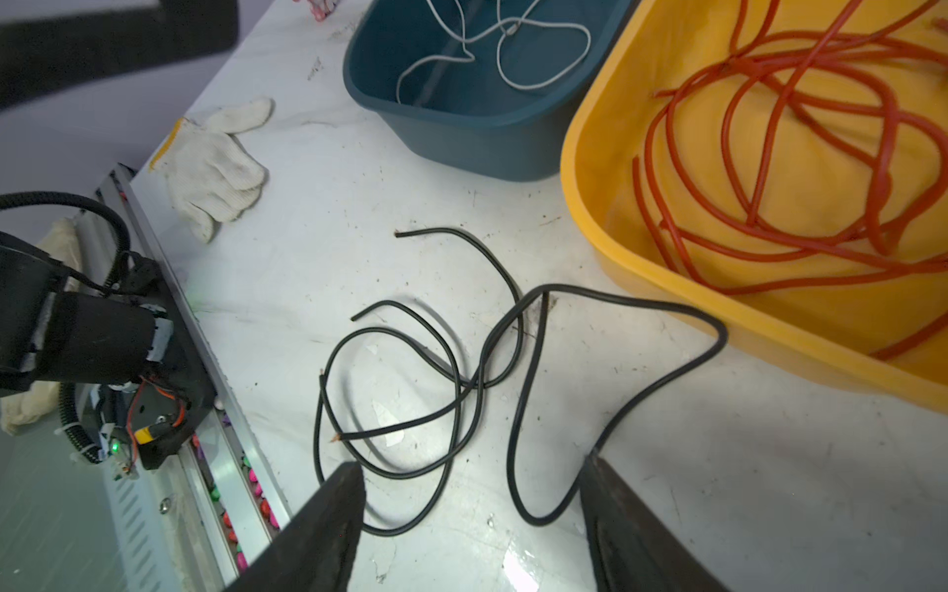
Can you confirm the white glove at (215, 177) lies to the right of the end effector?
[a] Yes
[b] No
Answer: [b] No
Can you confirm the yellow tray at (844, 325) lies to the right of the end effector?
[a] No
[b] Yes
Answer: [b] Yes
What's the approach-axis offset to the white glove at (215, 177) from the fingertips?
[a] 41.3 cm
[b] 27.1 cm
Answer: [b] 27.1 cm
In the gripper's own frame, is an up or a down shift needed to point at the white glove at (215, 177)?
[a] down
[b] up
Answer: [b] up
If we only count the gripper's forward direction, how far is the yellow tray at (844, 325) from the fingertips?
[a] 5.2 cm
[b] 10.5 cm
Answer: [a] 5.2 cm
